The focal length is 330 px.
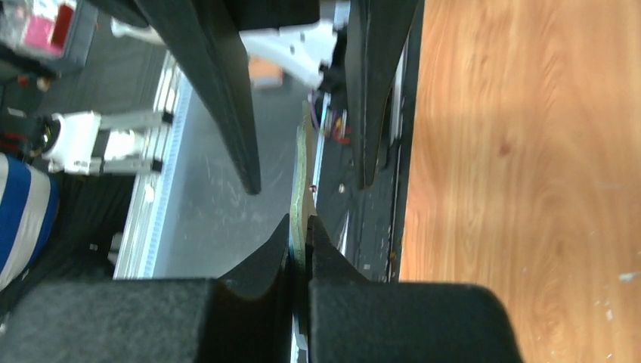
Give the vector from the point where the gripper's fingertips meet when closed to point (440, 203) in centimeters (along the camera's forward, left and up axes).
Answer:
(27.1, -16.5, -1.1)

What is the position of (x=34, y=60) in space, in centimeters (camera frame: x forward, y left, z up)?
(303.4, 266.5, 112.4)

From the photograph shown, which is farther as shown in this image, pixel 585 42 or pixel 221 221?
pixel 221 221

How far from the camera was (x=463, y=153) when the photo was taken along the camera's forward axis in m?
0.422

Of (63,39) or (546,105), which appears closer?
(546,105)

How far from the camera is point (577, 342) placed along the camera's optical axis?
32.7 cm

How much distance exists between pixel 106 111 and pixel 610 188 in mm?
3004

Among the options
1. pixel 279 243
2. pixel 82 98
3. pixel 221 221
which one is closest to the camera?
pixel 279 243

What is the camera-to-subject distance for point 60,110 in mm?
2936

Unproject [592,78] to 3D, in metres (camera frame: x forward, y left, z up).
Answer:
(0.374, -0.319, 0.118)

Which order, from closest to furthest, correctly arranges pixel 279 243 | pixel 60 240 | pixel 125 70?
pixel 279 243, pixel 60 240, pixel 125 70

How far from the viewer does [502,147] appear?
40.2 centimetres

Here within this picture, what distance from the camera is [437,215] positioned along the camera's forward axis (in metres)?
0.419

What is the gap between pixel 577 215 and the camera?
1.151 feet

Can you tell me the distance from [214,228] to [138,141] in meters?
0.345

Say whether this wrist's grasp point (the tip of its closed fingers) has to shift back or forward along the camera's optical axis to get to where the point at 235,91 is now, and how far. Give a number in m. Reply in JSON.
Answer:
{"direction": "back", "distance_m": 0.033}

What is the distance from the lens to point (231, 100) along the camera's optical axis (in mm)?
114

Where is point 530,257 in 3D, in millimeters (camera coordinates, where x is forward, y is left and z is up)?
(362, -239, -87)

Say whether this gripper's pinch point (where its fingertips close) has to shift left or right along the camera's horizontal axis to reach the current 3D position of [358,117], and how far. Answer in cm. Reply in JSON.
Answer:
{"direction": "right", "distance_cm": 2.1}

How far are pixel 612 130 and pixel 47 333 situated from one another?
48.2cm

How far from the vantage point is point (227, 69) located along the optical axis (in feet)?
0.362

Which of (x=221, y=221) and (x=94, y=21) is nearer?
(x=221, y=221)

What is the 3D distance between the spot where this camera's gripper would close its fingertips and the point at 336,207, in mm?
338

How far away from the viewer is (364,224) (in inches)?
18.13

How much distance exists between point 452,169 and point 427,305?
0.425 meters

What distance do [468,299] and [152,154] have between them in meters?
0.800
